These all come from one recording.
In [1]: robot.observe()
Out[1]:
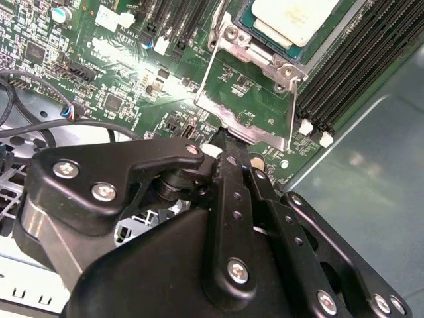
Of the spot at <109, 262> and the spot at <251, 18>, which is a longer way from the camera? spot at <251, 18>
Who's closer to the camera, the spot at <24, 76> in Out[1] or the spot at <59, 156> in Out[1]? spot at <59, 156> in Out[1]
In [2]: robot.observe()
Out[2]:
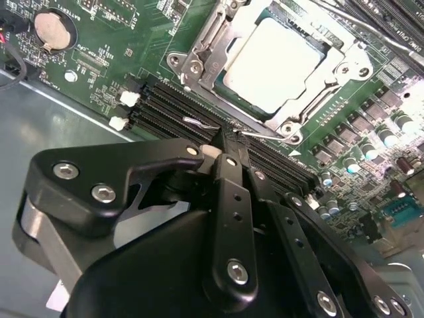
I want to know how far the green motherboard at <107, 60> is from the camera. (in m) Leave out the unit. 0.159
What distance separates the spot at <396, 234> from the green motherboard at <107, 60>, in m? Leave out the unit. 0.244
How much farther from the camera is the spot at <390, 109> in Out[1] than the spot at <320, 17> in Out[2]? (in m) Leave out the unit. 0.044
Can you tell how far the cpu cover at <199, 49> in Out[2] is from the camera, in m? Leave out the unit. 0.145
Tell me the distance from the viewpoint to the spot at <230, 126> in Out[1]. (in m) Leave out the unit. 0.156
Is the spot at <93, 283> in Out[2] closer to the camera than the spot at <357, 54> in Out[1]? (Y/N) Y
